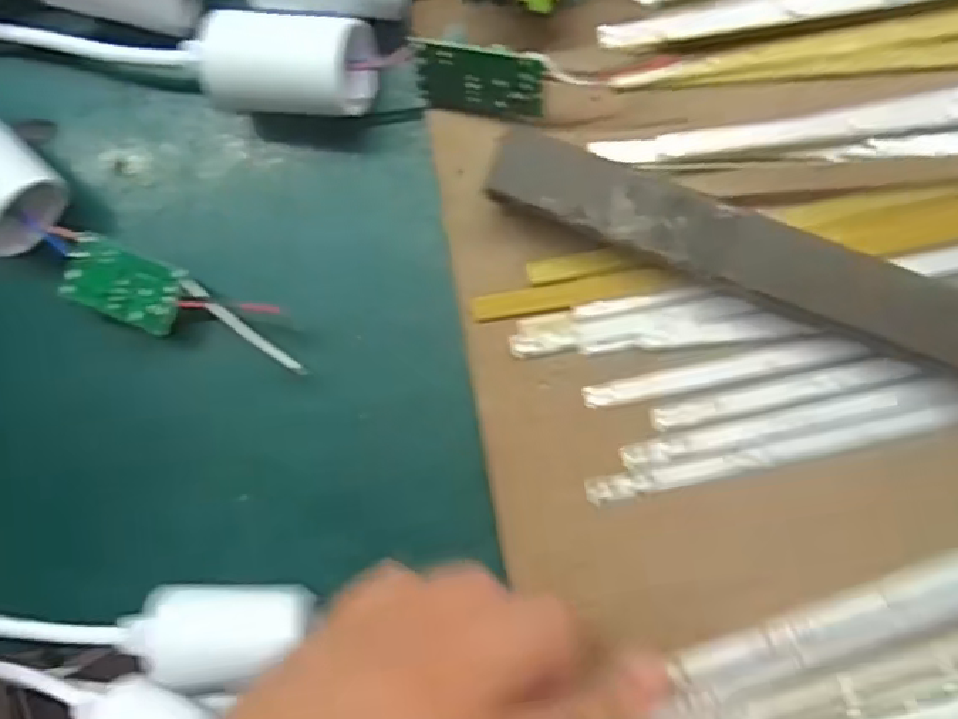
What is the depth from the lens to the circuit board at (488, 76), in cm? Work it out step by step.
Edges: (416, 74), (544, 90)
Real span across the line of sight ~ 3.7 cm
Apparent span = sqrt((544 - 416)**2 + (90 - 74)**2) = 129 px
Focal length ~ 850 px
Distance = focal length * real span / apparent span = 850 * 3.7 / 129 = 24.4 cm
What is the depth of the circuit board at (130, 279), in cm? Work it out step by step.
Edges: (64, 259), (180, 313)
Real span across the line of sight ~ 3.8 cm
Apparent span = sqrt((180 - 64)**2 + (313 - 259)**2) = 128 px
Distance = focal length * real span / apparent span = 850 * 3.8 / 128 = 25.2 cm
